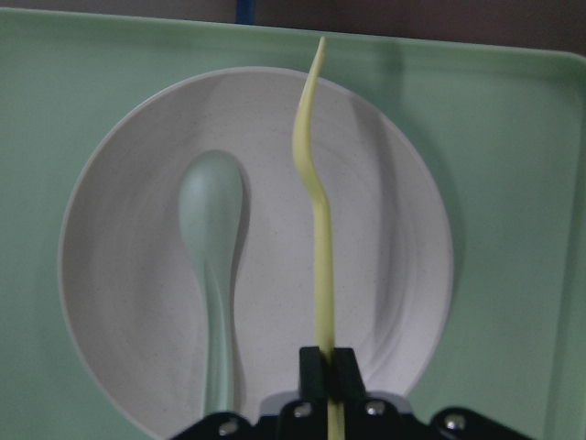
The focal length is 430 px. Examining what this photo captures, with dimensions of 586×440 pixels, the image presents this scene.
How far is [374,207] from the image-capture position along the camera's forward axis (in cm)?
22.9

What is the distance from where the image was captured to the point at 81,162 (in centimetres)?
24.9

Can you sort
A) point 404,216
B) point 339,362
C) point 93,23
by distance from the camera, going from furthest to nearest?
1. point 93,23
2. point 404,216
3. point 339,362

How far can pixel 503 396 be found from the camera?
0.741 feet

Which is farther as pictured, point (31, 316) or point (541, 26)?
point (31, 316)

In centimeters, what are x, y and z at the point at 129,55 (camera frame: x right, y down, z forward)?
(-9.5, -9.6, 24.6)

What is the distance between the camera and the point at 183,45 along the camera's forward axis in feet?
0.798

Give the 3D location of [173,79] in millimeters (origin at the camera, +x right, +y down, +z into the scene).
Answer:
(-69, -82, 244)

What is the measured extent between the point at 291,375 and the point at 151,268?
0.098m

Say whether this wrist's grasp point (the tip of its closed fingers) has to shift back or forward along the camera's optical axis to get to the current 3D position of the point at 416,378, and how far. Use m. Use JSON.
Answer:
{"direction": "forward", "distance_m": 0.042}

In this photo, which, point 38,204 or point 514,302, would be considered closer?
point 514,302

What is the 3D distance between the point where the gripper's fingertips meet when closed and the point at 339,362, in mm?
18

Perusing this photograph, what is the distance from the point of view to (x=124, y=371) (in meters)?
0.227

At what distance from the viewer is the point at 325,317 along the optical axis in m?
0.183

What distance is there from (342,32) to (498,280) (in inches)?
6.30

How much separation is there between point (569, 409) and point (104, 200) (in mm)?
269

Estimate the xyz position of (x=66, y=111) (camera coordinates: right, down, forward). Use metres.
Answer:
(-0.134, -0.065, 0.249)

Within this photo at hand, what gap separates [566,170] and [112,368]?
0.263 m

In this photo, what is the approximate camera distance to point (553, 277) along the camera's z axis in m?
0.225

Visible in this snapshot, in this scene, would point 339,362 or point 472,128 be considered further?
point 472,128

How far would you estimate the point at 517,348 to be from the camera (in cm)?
22.6

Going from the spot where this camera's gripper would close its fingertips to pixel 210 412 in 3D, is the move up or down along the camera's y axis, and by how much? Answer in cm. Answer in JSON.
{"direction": "down", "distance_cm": 4.3}

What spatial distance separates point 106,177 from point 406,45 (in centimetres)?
17.6

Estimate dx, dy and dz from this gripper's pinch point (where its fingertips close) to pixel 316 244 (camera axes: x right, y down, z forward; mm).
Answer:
(-2, -48, 27)

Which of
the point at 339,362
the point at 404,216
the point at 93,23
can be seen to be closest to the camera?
the point at 339,362

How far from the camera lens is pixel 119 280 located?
23.5 centimetres

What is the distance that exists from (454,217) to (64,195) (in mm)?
223
